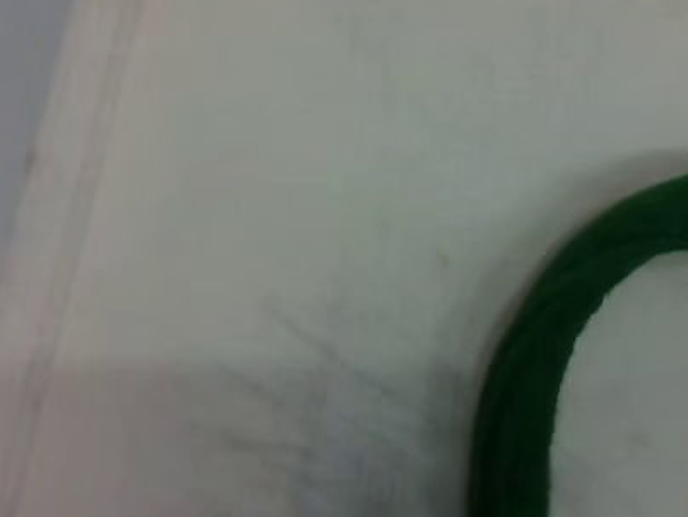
the depth at pixel x=387, y=374? No need to be exact. -> The camera is separated from pixel x=387, y=374 by 21 centimetres.
the depth at pixel x=397, y=408? No need to be exact. -> As far as I can tell, pixel x=397, y=408 is 21 centimetres from the camera.
I need the actual distance from pixel x=237, y=355 to pixel x=397, y=408, not the on-screen one. No need to be exact. -> distance from pixel x=237, y=355 to pixel x=397, y=408 is roughly 3 centimetres
What is the distance between the camera and pixel x=228, y=228? No need to be exact. -> From the lens, pixel x=228, y=228 is about 20 centimetres away.
How far is pixel x=235, y=28 from where the picture was taken? No need to be exact. -> Pixel x=235, y=28 lies at roughly 21 centimetres from the camera.
Depth reading at pixel x=237, y=355? No need to be exact. -> Looking through the camera, pixel x=237, y=355 is about 20 centimetres away.
How far from the camera would you say pixel x=84, y=355 is? No need to be exact. -> The estimated depth of pixel x=84, y=355 from the camera is 19 centimetres.
depth from camera for pixel x=177, y=86
No need to be exact. -> The image puts pixel x=177, y=86 at a depth of 20 centimetres.
